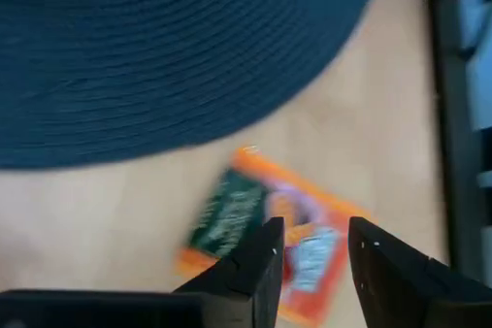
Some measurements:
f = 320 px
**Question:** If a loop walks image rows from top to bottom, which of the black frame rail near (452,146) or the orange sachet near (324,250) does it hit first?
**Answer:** The black frame rail

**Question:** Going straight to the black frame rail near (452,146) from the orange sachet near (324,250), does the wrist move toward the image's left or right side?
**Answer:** Right

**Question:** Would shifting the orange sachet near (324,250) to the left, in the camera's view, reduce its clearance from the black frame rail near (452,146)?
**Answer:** No

